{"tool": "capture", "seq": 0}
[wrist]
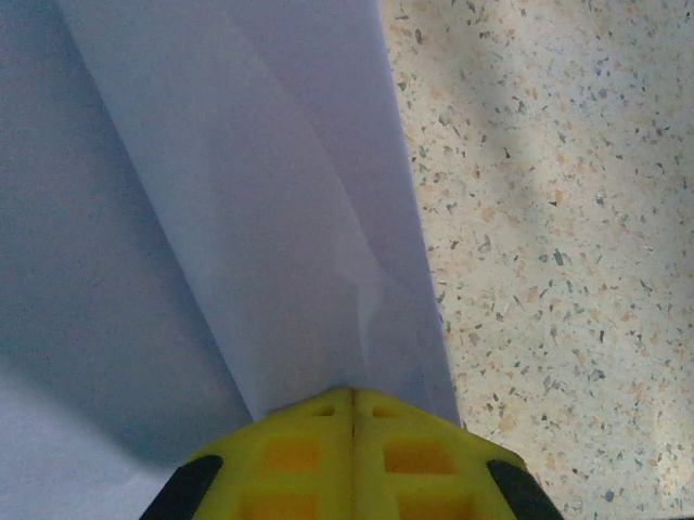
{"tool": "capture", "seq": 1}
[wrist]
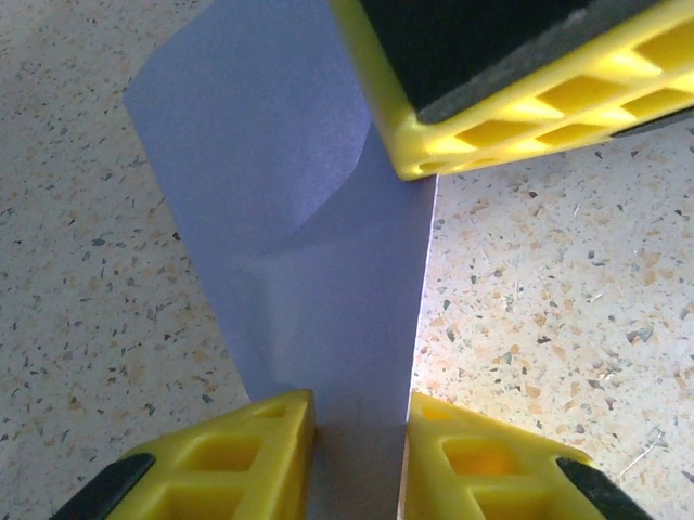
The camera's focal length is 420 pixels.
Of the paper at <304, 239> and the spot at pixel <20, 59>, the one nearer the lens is the paper at <304, 239>.
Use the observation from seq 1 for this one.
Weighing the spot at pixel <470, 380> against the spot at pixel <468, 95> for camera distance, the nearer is the spot at pixel <468, 95>.
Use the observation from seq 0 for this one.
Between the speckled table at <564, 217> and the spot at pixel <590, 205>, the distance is 1.2 cm.
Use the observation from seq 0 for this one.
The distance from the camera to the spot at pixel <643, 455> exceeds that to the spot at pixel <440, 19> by 2.2 cm.
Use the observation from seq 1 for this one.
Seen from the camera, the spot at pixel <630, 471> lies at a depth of 9.1 cm.
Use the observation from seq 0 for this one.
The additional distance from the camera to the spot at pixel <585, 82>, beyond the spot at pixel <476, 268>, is 2.0 cm.
